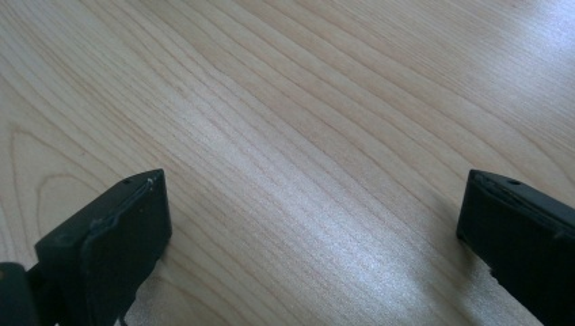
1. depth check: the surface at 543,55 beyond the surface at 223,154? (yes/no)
yes
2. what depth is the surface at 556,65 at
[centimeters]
approximately 12.9 centimetres
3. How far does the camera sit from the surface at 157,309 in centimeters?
approximately 8.7 centimetres
